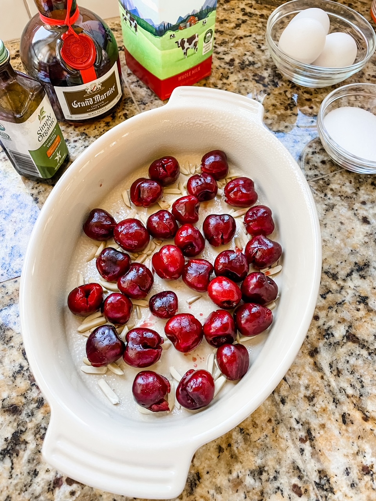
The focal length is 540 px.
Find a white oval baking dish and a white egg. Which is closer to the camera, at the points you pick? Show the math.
White oval baking dish: at (44, 294), depth ≈ 37.6 cm
White egg: at (302, 39), depth ≈ 47.7 cm
Comparison: 37.6 < 47.7
Answer: white oval baking dish
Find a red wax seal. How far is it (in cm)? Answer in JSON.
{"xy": [78, 51], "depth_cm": 40.8}
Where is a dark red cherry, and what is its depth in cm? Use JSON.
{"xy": [103, 346], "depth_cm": 37.1}
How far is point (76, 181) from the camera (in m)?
0.401
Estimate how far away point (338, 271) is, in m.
0.424
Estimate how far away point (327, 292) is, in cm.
41.5
